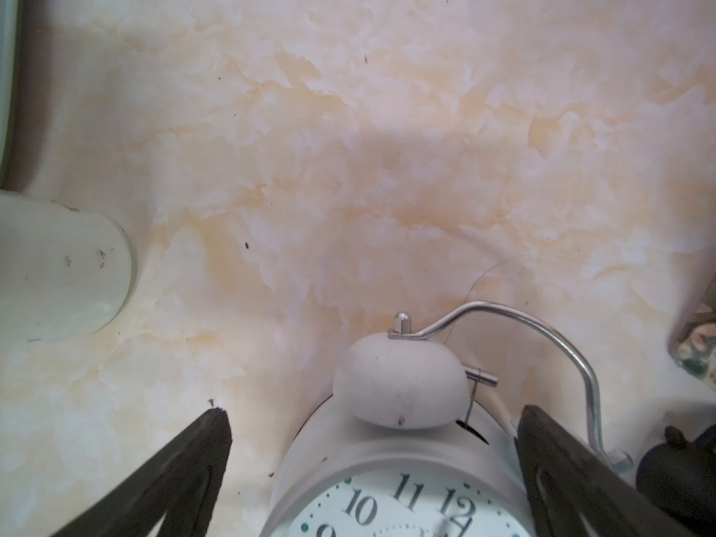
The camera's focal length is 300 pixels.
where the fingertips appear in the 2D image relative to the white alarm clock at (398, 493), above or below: above
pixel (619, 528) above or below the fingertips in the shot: below
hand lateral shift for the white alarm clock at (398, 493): right 0.9 cm
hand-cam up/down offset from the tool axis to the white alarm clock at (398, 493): down 0.8 cm
